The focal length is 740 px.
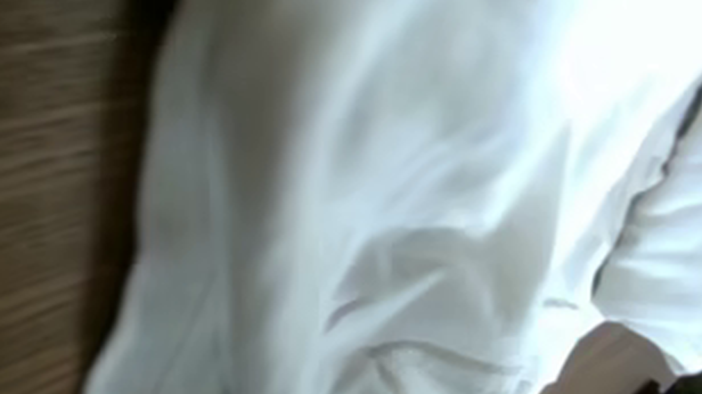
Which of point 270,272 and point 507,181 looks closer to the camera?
point 270,272

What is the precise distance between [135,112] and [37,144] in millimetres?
14

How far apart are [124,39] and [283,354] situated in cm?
5.3

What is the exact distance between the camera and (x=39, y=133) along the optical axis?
84mm

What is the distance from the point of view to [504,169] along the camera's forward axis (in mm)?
141

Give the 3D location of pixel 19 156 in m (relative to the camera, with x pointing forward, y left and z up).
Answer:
(0.083, 0.039, 0.005)

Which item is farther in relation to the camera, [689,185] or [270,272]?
[689,185]

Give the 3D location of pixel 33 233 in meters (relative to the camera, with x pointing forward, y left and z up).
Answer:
(0.089, 0.040, -0.005)

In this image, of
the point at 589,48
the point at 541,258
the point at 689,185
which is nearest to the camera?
the point at 589,48

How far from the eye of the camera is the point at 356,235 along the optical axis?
0.420 ft

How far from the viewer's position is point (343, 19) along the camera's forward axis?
0.315 ft

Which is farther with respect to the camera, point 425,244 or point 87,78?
point 425,244

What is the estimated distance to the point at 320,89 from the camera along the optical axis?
99mm

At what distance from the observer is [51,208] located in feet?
0.294

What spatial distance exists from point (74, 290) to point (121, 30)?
3.7 centimetres

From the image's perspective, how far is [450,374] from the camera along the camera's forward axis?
0.160 meters

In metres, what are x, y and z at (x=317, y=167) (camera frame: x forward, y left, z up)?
(0.107, 0.005, 0.004)

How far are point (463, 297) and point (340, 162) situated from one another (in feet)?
0.185

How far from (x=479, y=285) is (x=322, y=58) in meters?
0.076

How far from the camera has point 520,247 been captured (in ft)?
0.526

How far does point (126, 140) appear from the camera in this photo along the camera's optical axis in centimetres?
9.4

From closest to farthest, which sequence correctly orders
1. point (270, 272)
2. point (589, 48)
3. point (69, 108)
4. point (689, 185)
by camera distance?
point (69, 108) < point (270, 272) < point (589, 48) < point (689, 185)

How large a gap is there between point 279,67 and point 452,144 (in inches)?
1.68
